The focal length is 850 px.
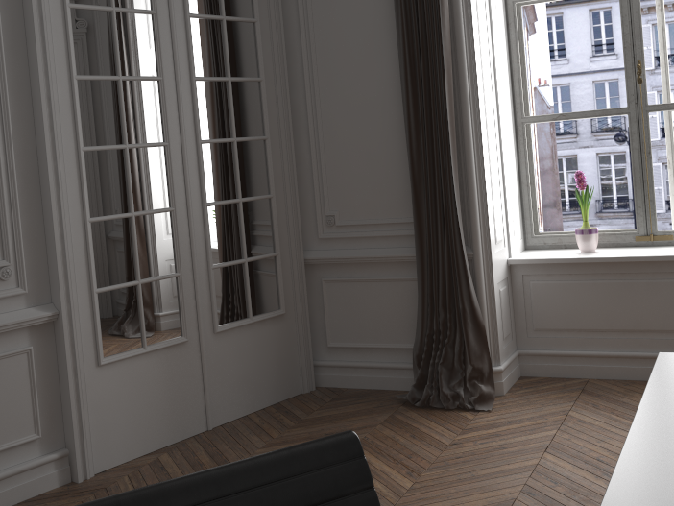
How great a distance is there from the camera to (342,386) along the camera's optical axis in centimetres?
510

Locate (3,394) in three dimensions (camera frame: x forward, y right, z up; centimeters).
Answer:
(376, -143, -60)

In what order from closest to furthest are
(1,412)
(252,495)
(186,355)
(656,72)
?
(252,495) < (1,412) < (186,355) < (656,72)

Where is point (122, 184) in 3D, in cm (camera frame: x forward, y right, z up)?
(412, -104, 33)

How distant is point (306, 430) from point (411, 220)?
1278mm

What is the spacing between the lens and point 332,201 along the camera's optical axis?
16.4 feet

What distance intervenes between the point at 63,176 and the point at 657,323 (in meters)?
3.16

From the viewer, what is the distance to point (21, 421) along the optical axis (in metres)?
3.83

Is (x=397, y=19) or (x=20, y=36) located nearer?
(x=20, y=36)

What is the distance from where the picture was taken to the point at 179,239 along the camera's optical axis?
4.36m

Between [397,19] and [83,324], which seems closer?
[83,324]

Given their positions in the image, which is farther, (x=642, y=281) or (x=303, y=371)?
(x=303, y=371)

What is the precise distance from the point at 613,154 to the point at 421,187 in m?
3.65

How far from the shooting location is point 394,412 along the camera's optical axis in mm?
4552

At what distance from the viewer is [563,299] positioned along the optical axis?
15.8ft

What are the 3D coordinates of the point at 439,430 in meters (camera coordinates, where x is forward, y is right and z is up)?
(4.20, 0.50, -0.86)

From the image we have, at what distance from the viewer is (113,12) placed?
404 centimetres

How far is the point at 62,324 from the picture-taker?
3.88 m

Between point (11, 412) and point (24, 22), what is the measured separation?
172 centimetres

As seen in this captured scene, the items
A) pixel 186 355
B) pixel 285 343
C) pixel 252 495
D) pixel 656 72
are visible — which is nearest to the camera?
pixel 252 495

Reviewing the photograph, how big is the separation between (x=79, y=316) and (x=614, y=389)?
277cm

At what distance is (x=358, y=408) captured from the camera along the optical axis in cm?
467

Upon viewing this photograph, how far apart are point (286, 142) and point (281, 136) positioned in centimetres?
4
